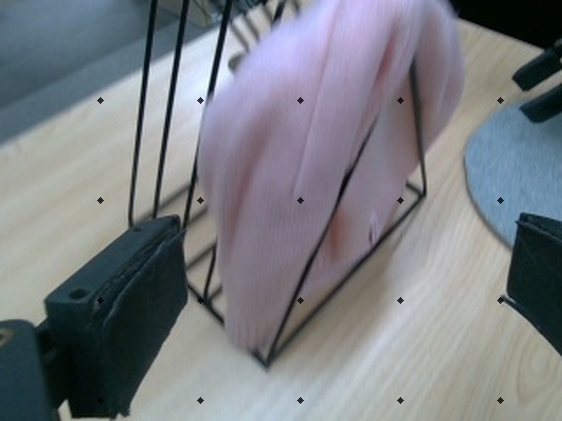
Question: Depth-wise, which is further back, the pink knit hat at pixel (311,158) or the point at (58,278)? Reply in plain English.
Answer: The farther one is the point at (58,278).

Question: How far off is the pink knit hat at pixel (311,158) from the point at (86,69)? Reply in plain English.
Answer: roughly 61.9 inches

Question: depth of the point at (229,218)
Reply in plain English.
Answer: I'd say 6.6 inches.

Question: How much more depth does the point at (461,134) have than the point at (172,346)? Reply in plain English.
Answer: I'd say 4.1 inches.

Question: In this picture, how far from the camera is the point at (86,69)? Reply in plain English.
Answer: Estimated at 56.7 inches.

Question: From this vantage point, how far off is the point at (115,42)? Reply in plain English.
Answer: The point at (115,42) sits about 60.6 inches away.

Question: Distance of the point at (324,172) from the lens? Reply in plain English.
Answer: Close to 5.5 inches.

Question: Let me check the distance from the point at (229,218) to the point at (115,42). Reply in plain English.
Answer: 64.8 inches or so.

